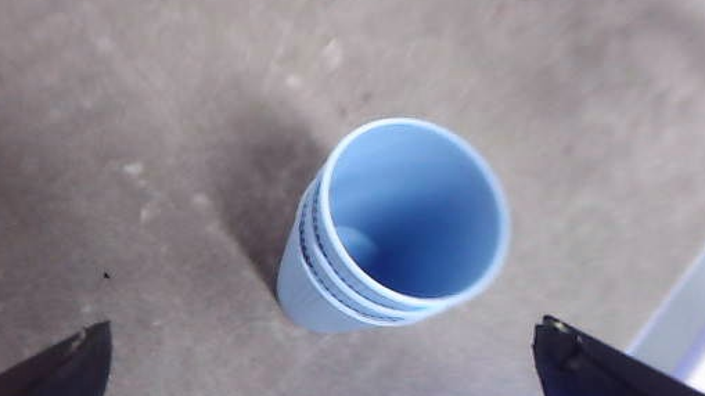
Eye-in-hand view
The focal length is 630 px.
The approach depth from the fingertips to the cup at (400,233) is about 8.4in.
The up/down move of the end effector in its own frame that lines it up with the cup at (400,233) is 2.4in down.
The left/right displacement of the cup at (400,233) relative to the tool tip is 1.6in to the right.
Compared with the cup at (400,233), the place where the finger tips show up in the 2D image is lower.
